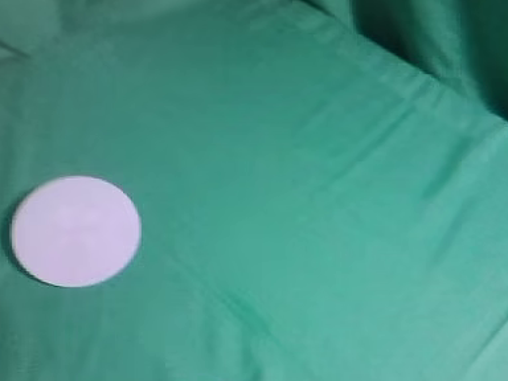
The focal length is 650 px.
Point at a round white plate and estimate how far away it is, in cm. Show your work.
Location: (76, 226)
Endpoints: (11, 231), (140, 231)
Apparent size = 140 − 11 = 129 px
Real size ≈ 12.9 cm
Depth = focal length × real size / apparent size = 650 × 12.9 / 129 = 65.0 cm
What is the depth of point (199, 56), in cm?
80.6
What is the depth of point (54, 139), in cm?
73.7
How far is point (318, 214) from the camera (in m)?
0.674
